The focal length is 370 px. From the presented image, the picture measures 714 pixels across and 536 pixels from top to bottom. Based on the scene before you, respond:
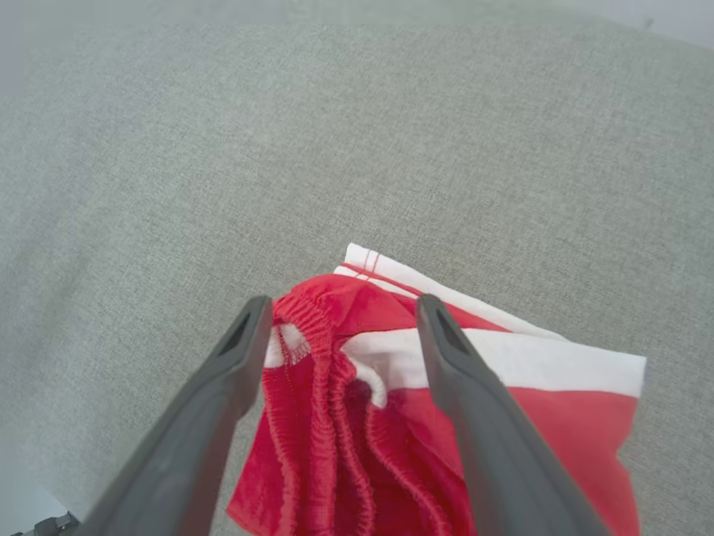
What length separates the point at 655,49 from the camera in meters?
0.237

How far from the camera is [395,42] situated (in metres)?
0.253

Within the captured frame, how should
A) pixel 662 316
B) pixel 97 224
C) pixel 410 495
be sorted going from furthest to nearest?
pixel 97 224 > pixel 662 316 > pixel 410 495

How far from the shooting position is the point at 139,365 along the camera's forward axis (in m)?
0.213

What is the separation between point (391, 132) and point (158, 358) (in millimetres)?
194

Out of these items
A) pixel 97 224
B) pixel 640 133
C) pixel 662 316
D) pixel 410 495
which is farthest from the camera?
pixel 97 224

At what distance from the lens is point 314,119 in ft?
0.777

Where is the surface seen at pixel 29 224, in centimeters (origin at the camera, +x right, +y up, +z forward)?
(-23.9, 3.2, 25.8)

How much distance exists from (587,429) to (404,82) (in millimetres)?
216

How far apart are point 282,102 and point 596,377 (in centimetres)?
23.5

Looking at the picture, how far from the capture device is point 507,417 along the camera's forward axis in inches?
2.61

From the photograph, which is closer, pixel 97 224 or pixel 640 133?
pixel 640 133

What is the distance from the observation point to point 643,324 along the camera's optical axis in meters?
0.174

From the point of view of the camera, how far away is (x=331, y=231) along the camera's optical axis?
0.690ft

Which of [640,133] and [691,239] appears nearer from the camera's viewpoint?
[691,239]

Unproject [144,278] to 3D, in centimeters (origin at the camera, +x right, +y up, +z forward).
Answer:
(-13.1, -0.7, 22.4)

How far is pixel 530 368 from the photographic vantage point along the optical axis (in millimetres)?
143

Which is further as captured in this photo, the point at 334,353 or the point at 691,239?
the point at 691,239

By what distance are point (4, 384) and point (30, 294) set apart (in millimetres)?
62

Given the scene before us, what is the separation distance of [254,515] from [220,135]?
0.725ft

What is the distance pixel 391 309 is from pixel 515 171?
0.115 metres

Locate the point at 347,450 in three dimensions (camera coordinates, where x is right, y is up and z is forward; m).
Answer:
(-0.003, -0.069, 0.139)

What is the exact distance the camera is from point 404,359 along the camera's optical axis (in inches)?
5.70
